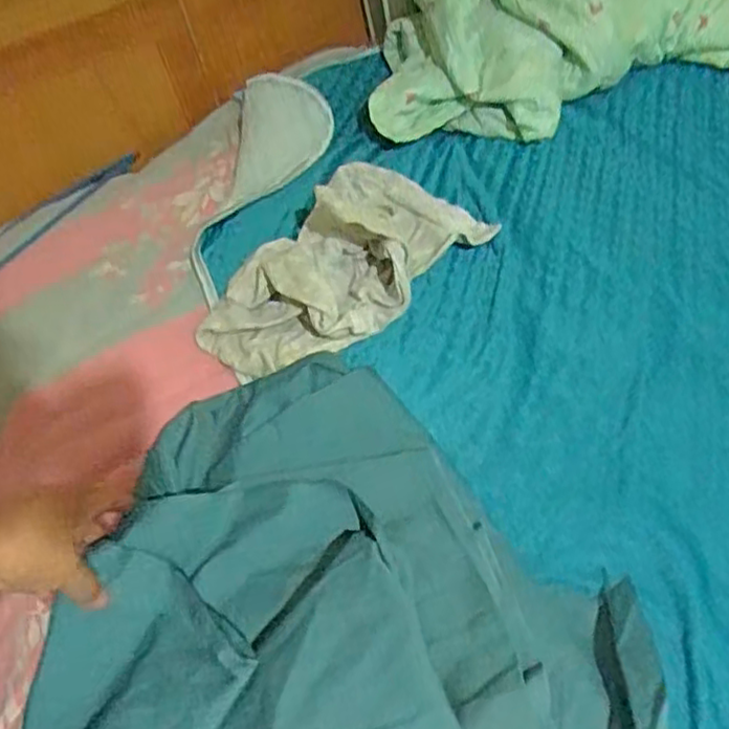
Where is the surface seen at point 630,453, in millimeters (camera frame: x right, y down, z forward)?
(218, 73, 600)

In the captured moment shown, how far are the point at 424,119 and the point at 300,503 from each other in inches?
22.02

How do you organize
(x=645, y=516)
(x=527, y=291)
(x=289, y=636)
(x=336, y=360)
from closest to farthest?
(x=289, y=636), (x=645, y=516), (x=336, y=360), (x=527, y=291)

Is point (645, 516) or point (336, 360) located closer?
point (645, 516)

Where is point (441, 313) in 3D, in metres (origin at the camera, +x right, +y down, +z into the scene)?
(0.075, -0.049, 0.710)

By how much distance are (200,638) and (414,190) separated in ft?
1.677

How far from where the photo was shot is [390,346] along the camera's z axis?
2.203ft

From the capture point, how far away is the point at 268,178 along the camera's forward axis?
3.027ft

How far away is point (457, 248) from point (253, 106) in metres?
0.388

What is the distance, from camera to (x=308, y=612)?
0.501 metres

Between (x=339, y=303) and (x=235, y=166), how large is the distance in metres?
0.336

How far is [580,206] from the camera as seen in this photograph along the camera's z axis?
801mm

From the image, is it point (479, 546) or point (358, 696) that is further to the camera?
point (479, 546)

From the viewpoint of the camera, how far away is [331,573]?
1.679 feet

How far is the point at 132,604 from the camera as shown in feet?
1.703

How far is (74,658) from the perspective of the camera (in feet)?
1.657

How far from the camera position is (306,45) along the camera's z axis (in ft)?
5.004

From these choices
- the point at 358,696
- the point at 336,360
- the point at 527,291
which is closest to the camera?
the point at 358,696

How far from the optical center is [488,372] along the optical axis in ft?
2.136

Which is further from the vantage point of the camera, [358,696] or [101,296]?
[101,296]

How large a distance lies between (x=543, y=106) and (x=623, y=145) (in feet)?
0.342

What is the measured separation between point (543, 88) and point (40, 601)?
0.773 meters

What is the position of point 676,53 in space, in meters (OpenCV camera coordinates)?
(0.402, -0.400, 0.944)
